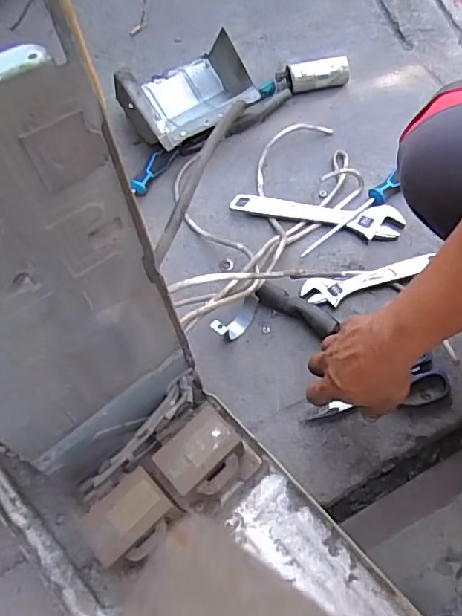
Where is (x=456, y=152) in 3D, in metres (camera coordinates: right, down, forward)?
(0.185, -0.127, 0.401)

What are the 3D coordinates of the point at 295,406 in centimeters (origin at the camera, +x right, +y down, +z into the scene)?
(7.9, 11.5, 62.3)

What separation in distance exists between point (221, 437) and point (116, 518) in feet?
0.38

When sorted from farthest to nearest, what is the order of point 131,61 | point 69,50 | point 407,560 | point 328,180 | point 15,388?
point 131,61 > point 328,180 > point 407,560 > point 15,388 > point 69,50

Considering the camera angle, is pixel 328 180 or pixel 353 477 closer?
pixel 353 477

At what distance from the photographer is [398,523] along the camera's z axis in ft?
1.92

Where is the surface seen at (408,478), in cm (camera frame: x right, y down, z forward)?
(20.9, 19.7, 60.5)

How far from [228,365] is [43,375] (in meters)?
0.29

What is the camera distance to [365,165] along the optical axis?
0.78 metres

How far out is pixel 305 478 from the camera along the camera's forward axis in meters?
0.58

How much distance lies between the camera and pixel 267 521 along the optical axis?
0.56 m

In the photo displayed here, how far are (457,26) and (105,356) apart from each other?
0.91m

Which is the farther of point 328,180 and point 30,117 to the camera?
point 328,180

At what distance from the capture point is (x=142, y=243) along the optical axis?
375 millimetres

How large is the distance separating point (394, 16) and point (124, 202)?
82.6cm

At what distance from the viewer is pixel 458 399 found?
23.79 inches

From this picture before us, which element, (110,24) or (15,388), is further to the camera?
(110,24)

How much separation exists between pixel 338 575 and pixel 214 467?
0.17 m

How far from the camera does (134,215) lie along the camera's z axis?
13.84 inches

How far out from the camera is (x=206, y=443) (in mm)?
518

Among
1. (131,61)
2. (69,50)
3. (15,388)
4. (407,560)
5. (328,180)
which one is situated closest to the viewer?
(69,50)

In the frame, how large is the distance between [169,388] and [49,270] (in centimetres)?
24.0

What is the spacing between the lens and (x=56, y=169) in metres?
0.29
